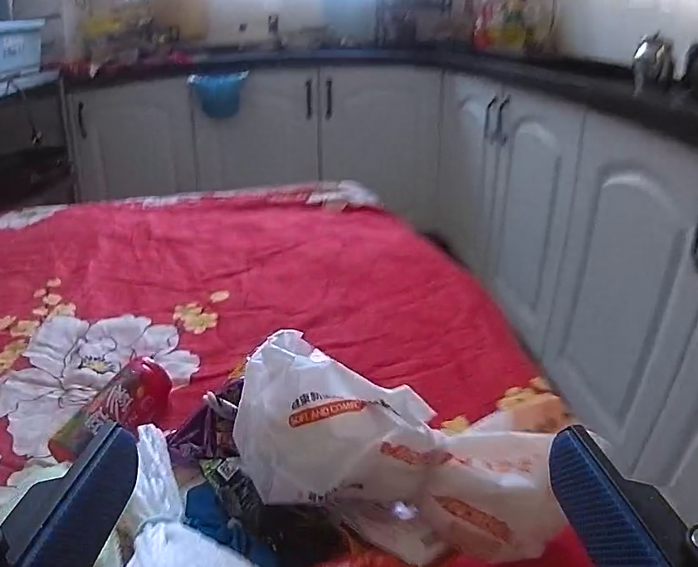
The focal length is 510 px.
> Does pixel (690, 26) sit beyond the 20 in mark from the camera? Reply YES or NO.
YES.
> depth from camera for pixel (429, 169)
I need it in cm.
Approximately 173.6 cm.
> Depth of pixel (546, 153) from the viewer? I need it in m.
Approximately 1.041 m.
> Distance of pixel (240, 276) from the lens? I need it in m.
Approximately 0.478 m.
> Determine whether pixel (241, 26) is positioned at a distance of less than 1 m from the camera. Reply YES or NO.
NO.
